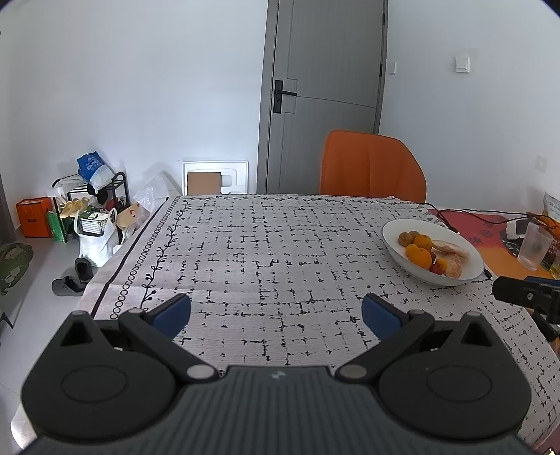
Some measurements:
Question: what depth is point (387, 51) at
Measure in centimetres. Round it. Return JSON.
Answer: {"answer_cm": 143}

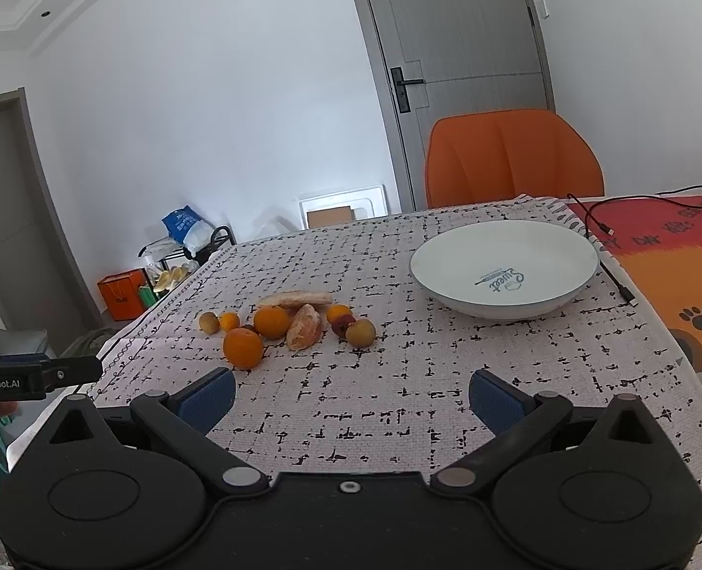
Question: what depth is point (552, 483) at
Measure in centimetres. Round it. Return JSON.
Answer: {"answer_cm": 5}

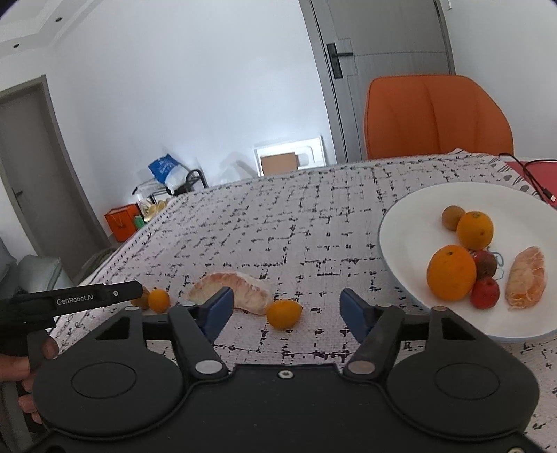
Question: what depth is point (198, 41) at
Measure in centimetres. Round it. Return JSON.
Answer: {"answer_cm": 134}

